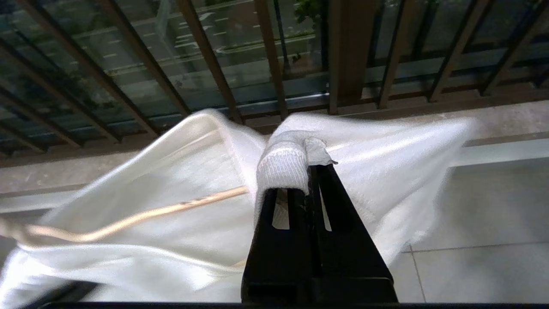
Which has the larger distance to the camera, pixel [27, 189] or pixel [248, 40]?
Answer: Pixel [27, 189].
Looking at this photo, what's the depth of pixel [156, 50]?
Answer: 58.4 centimeters.
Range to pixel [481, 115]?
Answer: 72.3 centimeters.
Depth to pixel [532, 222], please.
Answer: 82.8 centimeters.
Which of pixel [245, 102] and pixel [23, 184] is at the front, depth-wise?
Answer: Pixel [245, 102].
